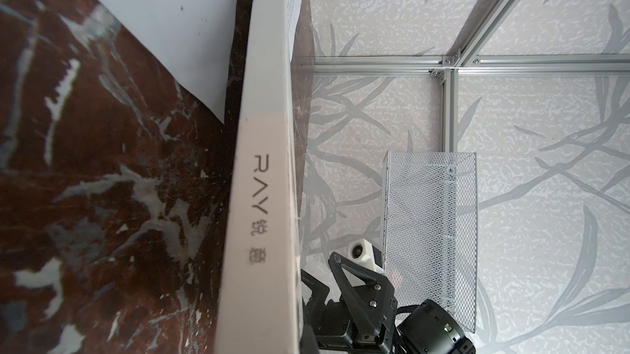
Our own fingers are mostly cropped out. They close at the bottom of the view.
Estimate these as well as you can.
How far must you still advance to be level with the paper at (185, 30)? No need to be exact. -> roughly 3 inches
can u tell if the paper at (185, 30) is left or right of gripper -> left
